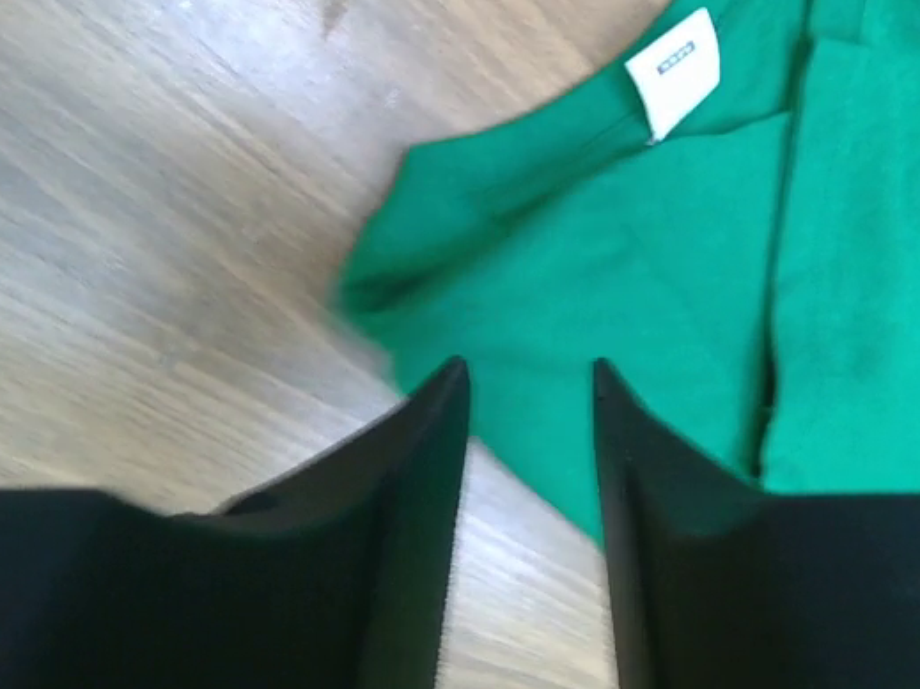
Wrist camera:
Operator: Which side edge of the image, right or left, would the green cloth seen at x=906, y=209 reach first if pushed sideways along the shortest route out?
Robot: right
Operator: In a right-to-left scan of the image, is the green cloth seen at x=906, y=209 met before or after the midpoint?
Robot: before
